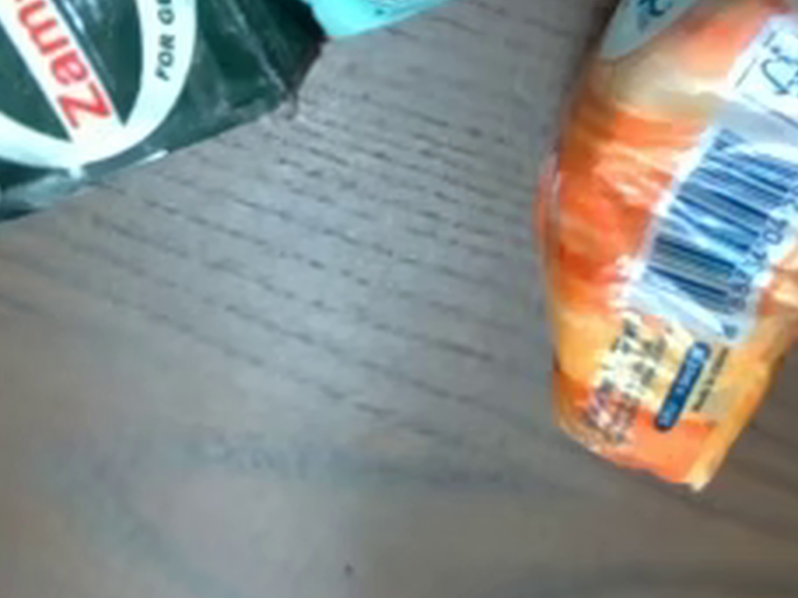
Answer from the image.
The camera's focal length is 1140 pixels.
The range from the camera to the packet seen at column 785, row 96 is 126 millimeters.
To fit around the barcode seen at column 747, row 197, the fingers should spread 15 millimeters.
